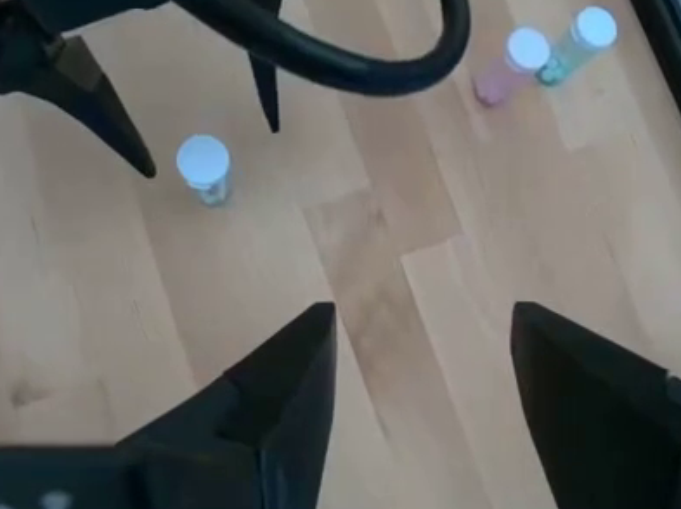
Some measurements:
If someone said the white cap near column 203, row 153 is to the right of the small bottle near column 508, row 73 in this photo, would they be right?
no

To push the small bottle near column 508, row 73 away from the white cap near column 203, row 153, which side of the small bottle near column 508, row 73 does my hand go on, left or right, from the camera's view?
left

